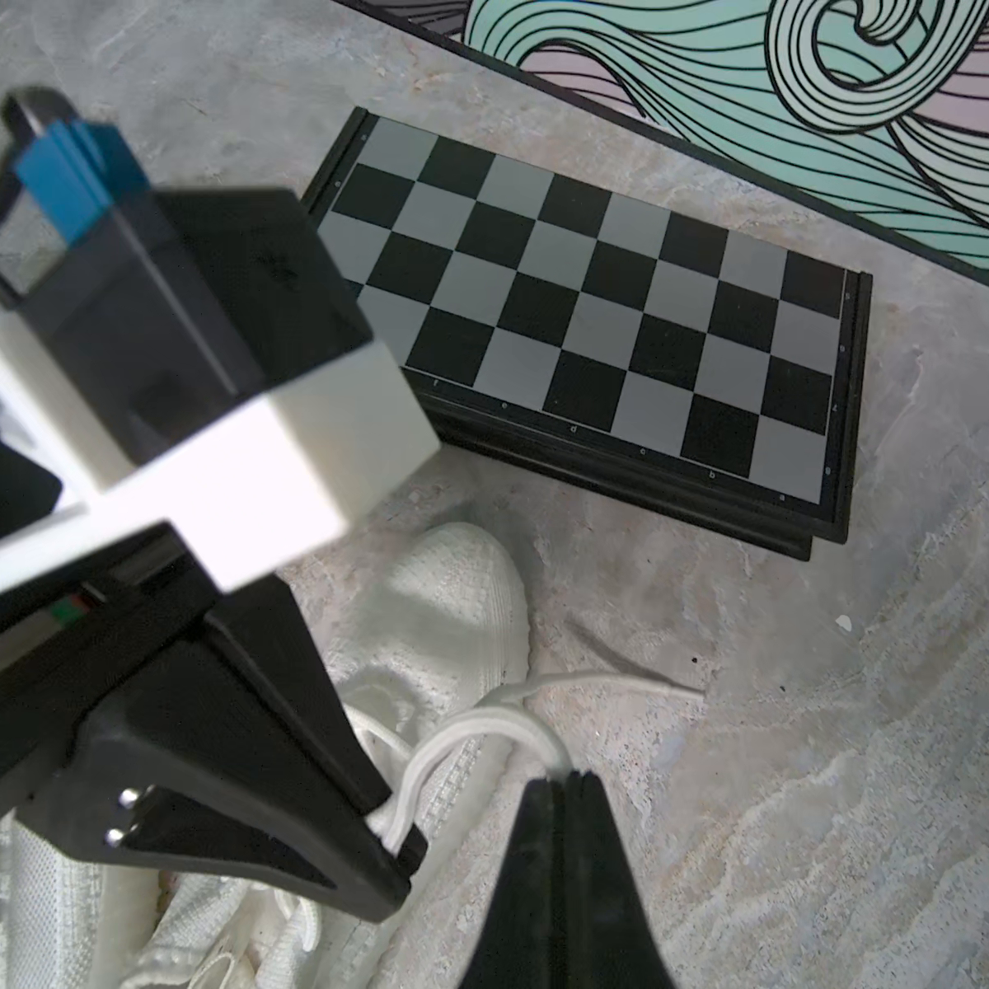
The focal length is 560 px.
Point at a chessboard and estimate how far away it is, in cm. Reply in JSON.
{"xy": [619, 344], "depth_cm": 29.4}
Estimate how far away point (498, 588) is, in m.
0.256
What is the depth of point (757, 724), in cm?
27.5
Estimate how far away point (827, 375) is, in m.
0.302
